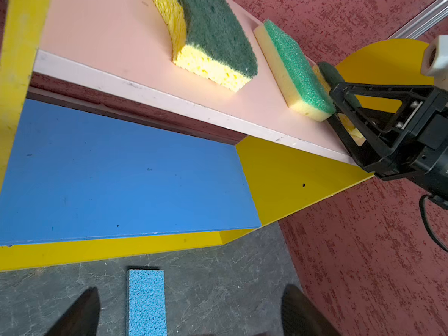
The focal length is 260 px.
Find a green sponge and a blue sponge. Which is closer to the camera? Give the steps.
Green sponge: at (308, 99), depth ≈ 26.5 cm
Blue sponge: at (146, 330), depth ≈ 45.2 cm
Compare the depths: 26.5 < 45.2
Answer: green sponge
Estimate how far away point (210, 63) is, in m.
0.172
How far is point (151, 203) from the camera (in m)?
0.430
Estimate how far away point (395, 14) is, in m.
0.647
